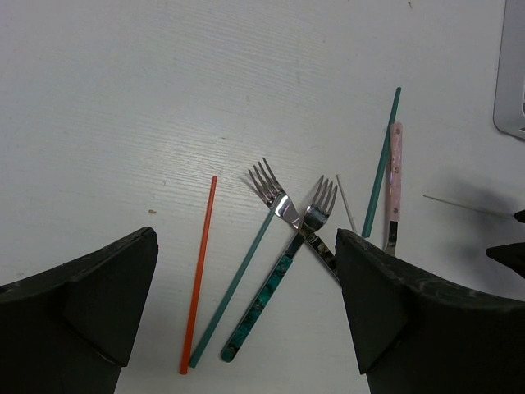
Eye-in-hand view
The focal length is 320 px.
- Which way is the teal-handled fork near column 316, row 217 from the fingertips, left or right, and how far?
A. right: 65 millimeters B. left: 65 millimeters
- A
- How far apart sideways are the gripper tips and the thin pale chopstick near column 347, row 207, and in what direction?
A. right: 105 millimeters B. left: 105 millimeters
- A
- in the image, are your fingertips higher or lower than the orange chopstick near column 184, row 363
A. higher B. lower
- A
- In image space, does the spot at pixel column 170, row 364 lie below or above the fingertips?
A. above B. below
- B
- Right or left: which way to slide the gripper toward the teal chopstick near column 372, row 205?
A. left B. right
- B
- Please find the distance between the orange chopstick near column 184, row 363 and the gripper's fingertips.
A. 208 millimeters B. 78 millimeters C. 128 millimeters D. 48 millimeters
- A
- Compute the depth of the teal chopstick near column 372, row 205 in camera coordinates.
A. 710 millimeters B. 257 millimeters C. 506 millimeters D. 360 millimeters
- D
